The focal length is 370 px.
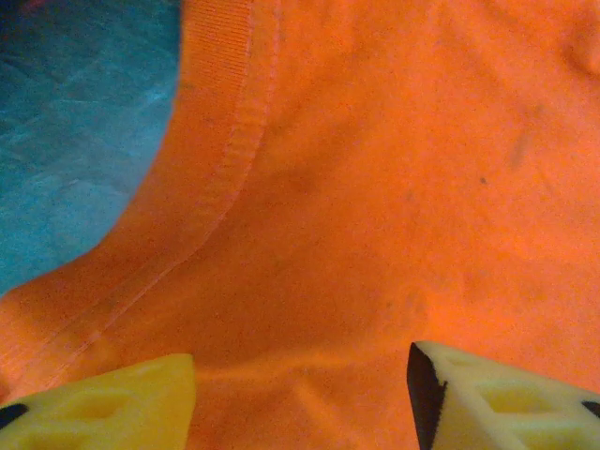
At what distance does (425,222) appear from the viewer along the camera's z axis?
0.132 metres

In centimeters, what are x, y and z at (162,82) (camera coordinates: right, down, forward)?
(-4.0, -4.3, 11.0)

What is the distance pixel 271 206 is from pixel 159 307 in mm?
46

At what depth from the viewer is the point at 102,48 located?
106mm

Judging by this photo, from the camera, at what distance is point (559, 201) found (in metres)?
0.147

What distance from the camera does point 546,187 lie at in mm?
145

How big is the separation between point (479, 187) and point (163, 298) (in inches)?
4.64

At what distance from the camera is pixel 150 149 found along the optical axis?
110 millimetres

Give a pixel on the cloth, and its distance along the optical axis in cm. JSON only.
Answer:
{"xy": [376, 187], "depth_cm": 12.7}

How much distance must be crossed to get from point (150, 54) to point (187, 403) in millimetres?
98

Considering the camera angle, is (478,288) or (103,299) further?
(478,288)

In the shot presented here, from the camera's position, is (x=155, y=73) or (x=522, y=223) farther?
(x=522, y=223)

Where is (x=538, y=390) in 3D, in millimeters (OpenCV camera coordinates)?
(45, 30, 67)

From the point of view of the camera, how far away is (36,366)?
0.104m

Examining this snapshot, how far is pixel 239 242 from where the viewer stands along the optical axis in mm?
117

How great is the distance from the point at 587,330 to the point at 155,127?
0.600 feet

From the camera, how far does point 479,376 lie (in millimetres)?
72

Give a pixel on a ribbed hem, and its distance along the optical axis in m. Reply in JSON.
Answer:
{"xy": [220, 122], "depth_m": 0.115}

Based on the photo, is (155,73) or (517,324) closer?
(155,73)
